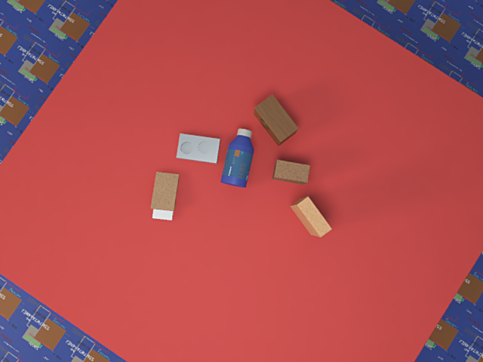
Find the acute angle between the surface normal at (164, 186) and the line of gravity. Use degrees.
Around 10 degrees.
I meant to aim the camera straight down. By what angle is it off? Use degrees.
Around 5 degrees.
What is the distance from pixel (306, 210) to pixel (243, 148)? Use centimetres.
Around 18 centimeters.
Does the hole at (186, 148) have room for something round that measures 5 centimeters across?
Nope.
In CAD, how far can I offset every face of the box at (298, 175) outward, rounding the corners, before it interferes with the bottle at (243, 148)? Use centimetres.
Around 5 centimeters.
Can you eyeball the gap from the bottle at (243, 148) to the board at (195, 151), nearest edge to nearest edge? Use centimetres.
Around 2 centimeters.
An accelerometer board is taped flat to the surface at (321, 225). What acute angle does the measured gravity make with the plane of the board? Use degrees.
Around 90 degrees.
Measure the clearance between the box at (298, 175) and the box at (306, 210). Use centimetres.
Around 3 centimeters.
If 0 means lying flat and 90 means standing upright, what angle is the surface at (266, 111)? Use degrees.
Around 0 degrees.
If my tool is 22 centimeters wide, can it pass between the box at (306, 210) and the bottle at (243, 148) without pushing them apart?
Nope.
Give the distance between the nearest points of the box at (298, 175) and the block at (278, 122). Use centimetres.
Around 4 centimeters.
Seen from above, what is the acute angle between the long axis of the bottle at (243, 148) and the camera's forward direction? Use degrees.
Around 10 degrees.
